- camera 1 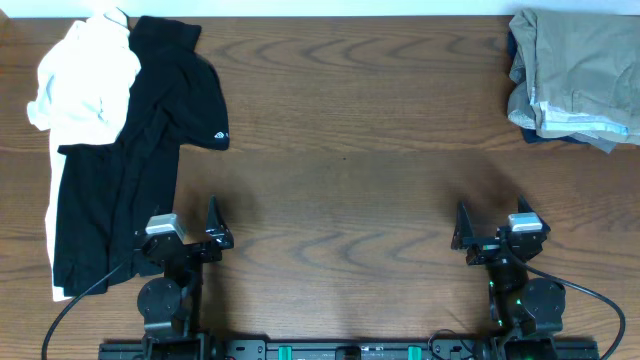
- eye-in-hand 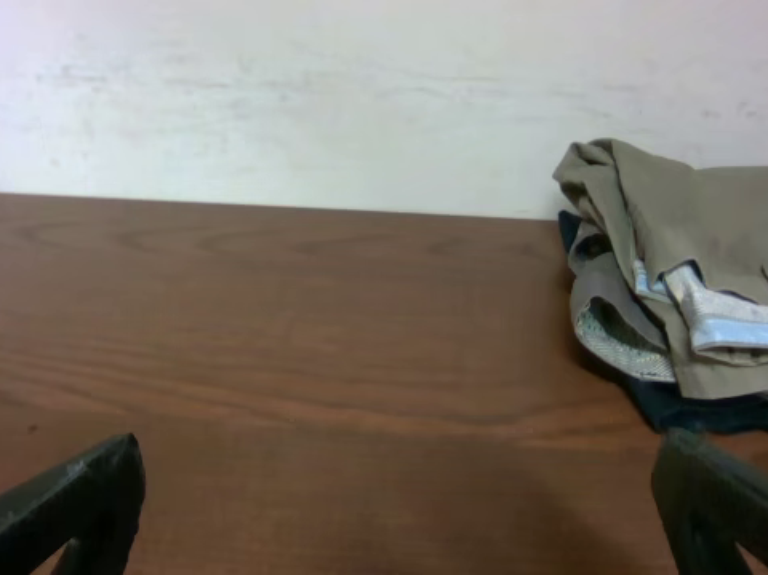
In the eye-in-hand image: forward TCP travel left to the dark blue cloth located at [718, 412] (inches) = 8
